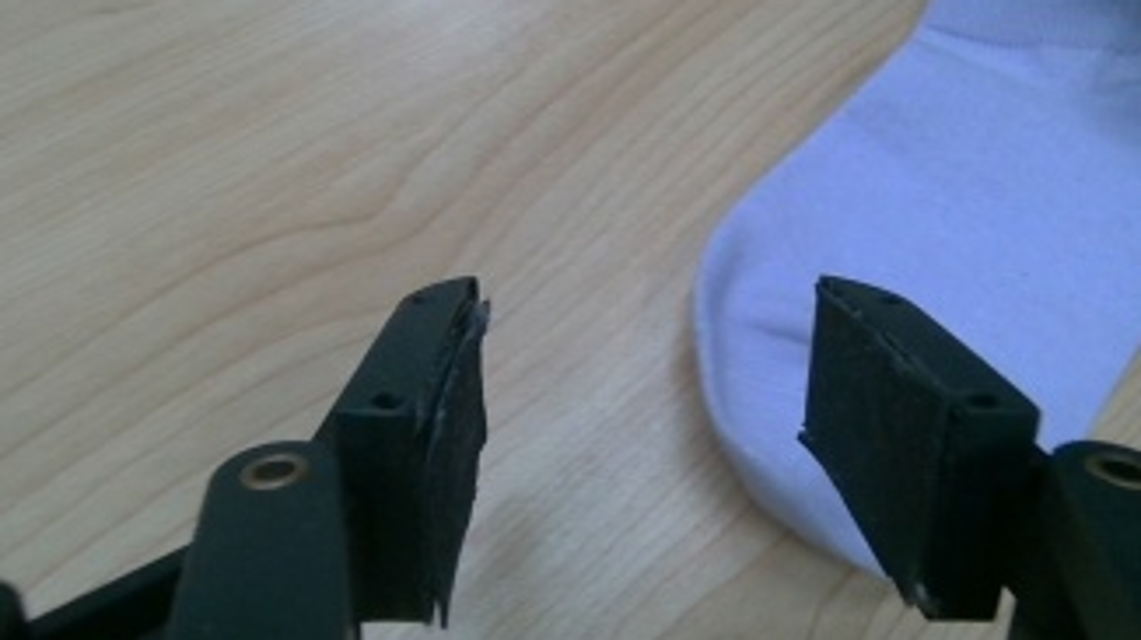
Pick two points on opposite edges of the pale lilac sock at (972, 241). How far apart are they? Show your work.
Actual size ≈ 8.2 cm
Endpoints: (826, 123), (1125, 365)
Size in the image = √((1125 − 826)² + (365 − 123)²) = 385 px
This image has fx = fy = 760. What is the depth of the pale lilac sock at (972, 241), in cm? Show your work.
Depth = focal length × actual size ÷ size in the image = 760 × 8.2 ÷ 385 = 16.2 cm
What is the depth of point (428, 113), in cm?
19.0
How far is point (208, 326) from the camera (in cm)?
16.1
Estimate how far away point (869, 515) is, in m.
0.086
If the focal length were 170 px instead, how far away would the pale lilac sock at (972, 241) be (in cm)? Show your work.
Depth = focal length × actual size ÷ size in the image = 170 × 8.2 ÷ 385 = 3.6 cm
